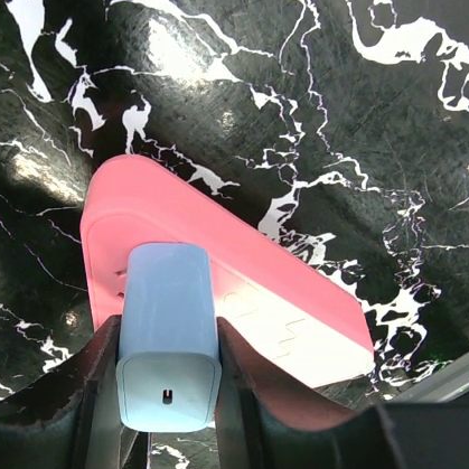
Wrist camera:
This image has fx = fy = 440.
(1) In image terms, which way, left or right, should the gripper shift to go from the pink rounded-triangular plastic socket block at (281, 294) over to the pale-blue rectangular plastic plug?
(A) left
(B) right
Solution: A
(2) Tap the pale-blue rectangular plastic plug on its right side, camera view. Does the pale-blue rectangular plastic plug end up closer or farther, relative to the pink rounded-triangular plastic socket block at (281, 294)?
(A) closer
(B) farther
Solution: B
